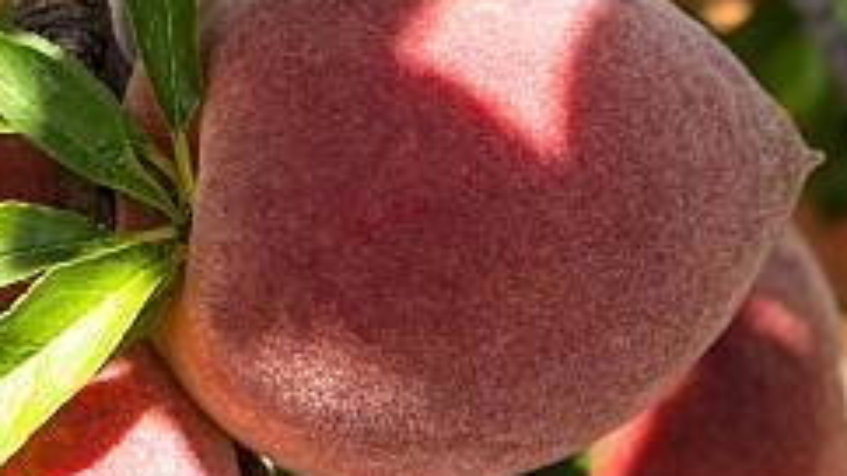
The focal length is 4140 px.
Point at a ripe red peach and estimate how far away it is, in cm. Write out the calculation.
Pixel: (456, 194)
Edges: (169, 313), (750, 82)
Size in pixels = sqrt((750 - 169)**2 + (313 - 82)**2) = 625 px
True size ~ 7.4 cm
Distance from the camera = focal length * true size / size in pixels = 4140 * 7.4 / 625 = 49.0 cm
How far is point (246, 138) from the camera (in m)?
0.49
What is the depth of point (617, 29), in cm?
49.3
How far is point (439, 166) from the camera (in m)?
0.48
